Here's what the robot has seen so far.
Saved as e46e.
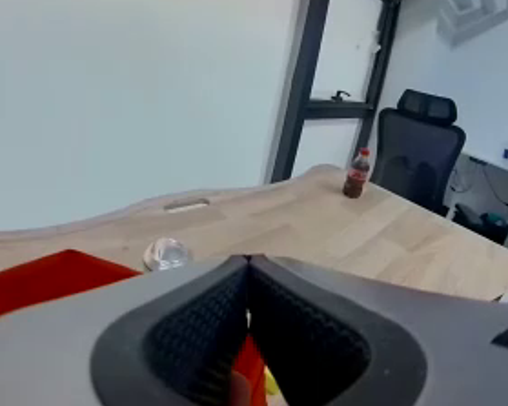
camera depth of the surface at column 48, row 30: 20 in
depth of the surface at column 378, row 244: 26 in
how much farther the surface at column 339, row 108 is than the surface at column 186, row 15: 31 in
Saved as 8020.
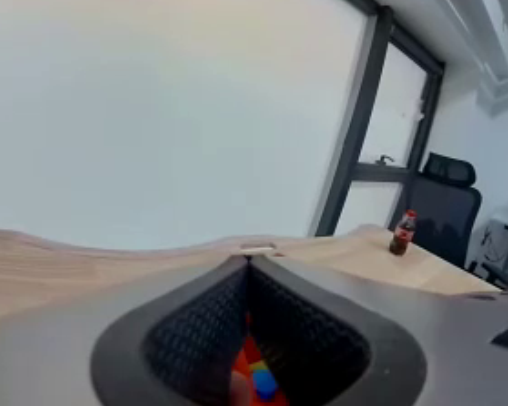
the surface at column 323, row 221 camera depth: 59 in
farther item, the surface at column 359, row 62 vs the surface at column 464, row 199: The surface at column 464, row 199
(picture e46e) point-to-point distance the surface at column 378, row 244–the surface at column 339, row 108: 43 in
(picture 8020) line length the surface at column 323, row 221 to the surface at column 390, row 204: 32 in
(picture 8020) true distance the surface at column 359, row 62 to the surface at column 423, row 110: 35 in
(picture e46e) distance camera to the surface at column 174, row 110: 35 in
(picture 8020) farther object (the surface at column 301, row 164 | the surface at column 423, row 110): The surface at column 423, row 110
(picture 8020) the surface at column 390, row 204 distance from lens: 78 in
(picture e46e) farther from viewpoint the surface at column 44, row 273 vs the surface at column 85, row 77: The surface at column 85, row 77
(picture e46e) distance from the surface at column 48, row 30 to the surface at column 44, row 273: 29 in
